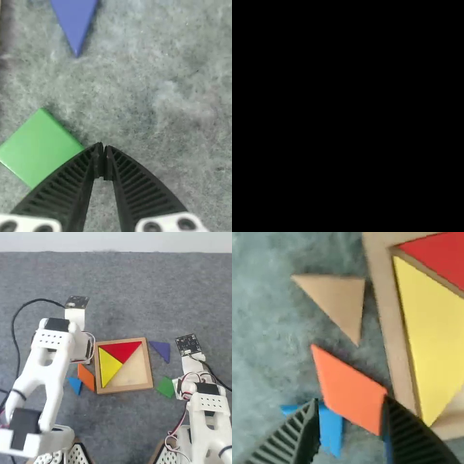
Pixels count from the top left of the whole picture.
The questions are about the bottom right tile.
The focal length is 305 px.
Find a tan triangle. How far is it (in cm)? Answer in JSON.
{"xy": [337, 300], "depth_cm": 13.8}
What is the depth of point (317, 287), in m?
0.134
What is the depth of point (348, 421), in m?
0.172
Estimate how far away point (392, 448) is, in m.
0.097
